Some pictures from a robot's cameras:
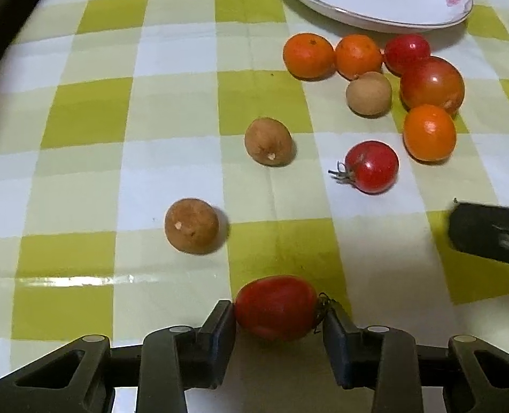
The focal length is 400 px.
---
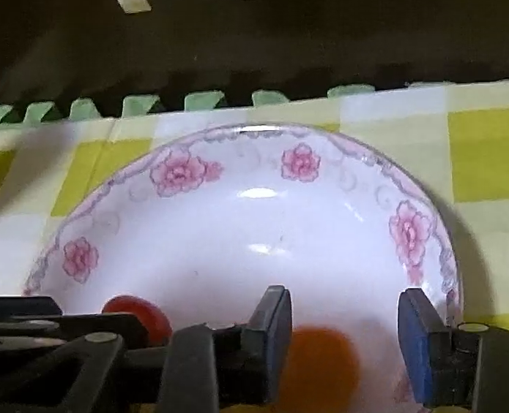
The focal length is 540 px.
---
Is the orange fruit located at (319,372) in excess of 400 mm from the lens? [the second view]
Nope

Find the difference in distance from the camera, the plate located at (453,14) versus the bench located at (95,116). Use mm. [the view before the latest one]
About 41 mm

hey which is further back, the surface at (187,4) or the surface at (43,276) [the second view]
The surface at (187,4)

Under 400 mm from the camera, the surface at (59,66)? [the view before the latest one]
Yep

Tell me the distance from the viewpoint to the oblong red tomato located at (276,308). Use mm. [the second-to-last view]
About 141 mm

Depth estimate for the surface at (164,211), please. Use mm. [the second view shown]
About 258 mm

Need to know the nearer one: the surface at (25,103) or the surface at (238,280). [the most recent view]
The surface at (238,280)

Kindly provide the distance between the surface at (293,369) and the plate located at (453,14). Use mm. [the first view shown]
About 289 mm

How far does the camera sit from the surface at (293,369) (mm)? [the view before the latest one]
About 163 mm

